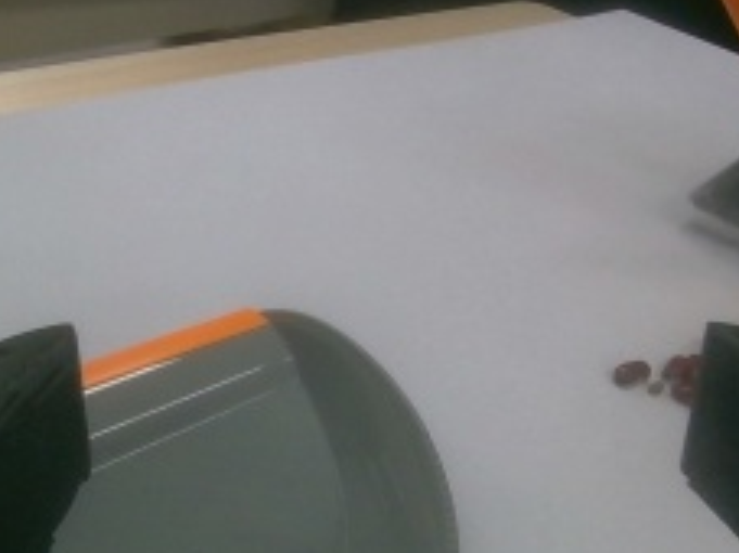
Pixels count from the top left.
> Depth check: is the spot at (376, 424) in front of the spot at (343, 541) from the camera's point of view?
No
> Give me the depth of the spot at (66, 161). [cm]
32.6 centimeters
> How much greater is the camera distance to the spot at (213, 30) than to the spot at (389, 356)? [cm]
137.2 centimeters
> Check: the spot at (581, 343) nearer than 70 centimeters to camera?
Yes
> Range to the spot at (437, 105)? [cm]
44.0 centimeters
